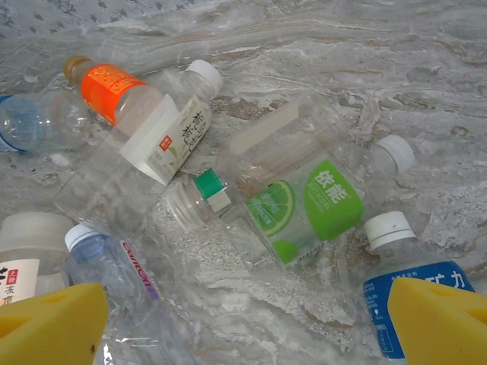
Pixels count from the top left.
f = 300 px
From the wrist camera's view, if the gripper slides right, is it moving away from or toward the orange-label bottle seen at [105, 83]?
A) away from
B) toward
A
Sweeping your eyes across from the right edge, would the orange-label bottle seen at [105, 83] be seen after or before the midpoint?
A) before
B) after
B
